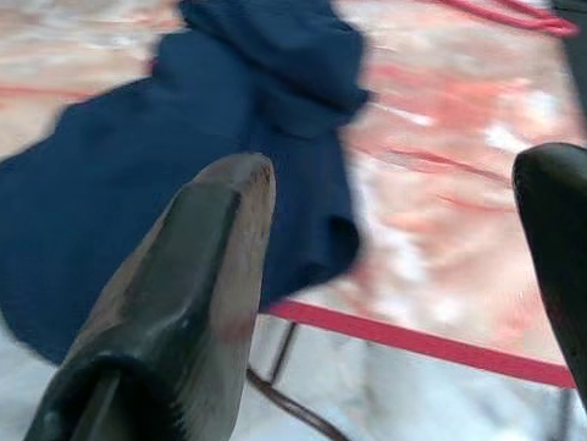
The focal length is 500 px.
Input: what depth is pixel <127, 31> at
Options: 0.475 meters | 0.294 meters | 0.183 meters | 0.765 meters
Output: 0.475 meters
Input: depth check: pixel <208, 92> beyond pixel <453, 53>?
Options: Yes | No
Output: No
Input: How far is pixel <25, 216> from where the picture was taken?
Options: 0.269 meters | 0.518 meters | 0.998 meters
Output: 0.269 meters
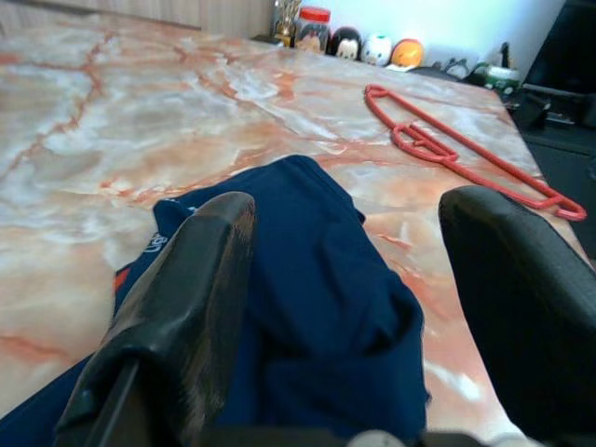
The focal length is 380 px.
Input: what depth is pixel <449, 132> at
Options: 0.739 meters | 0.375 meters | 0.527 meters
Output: 0.527 meters
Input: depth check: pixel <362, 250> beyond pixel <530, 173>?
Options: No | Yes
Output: No
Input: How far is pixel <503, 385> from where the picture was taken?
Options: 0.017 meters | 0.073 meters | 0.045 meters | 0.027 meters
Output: 0.073 meters
